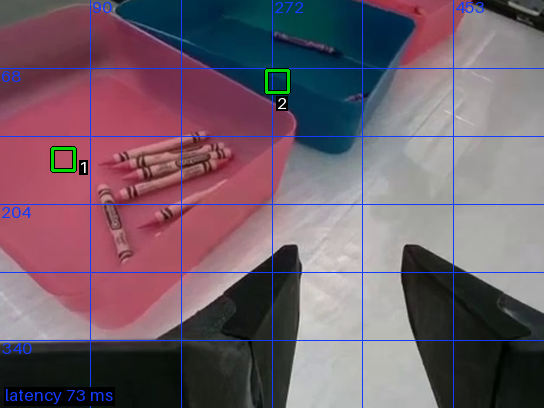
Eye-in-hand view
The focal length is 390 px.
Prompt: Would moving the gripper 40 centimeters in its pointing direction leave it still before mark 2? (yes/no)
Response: No

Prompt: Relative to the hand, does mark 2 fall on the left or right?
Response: Left

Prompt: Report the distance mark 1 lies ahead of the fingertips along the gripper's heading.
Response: About 20.9 centimeters

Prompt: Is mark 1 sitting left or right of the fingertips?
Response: Left

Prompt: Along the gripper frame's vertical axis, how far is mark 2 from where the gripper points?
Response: Up by 3.7 centimeters

